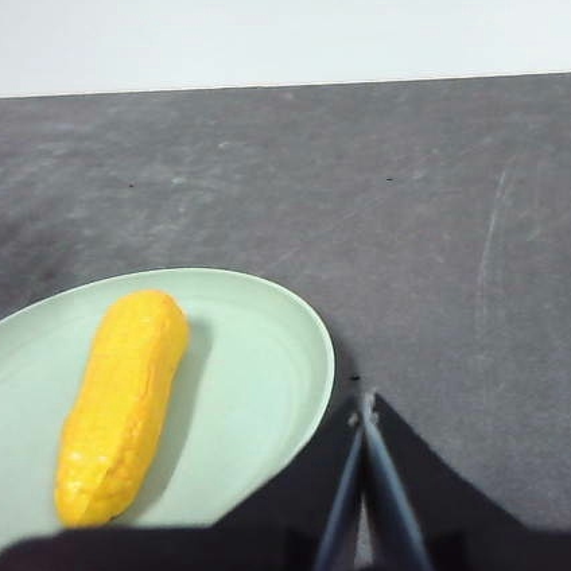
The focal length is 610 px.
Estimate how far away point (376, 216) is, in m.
0.459
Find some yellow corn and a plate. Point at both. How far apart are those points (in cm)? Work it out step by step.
Yellow corn: pixel (113, 426), depth ≈ 24.5 cm
Plate: pixel (253, 381), depth ≈ 30.9 cm
Offset in the image plane ≈ 4.5 cm
Depth offset = 30.9 - 24.5 = 6.4 cm
Distance = √(offset in the image plane² + depth offset²) = √(4.5² + 6.4²) = 7.8 cm
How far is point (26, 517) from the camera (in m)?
0.251
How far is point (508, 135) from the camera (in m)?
0.573
